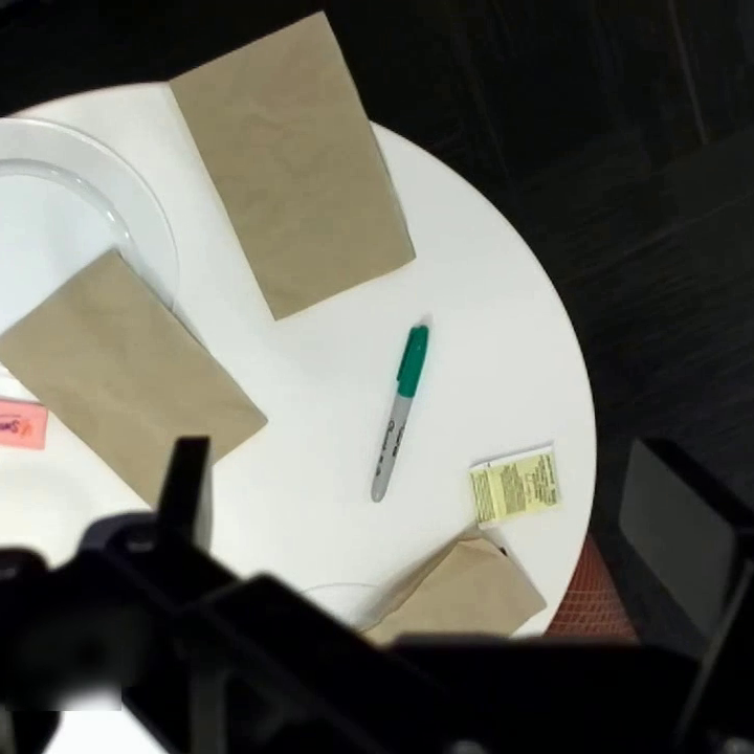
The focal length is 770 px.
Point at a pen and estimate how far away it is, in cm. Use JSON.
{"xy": [417, 341], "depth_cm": 52.8}
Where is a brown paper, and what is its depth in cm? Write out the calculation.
Pixel: (268, 101)
Opposite edges: (246, 46), (350, 286)
Size in pixels = √((350 - 246)² + (286 - 46)²) = 262 px
Physical size ≈ 16.2 cm
Distance = focal length × physical size / size in pixels = 770 × 16.2 / 262 = 47.6 cm
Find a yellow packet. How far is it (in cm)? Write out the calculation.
Pixel: (514, 480)
Opposite edges: (474, 496), (556, 475)
Size in pixels = √((556 - 474)² + (496 - 475)²) = 85 px
Physical size ≈ 6.5 cm
Distance = focal length × physical size / size in pixels = 770 × 6.5 / 85 = 58.9 cm
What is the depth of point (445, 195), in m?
0.51
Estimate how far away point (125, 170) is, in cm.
47.3
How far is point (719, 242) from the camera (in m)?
1.32
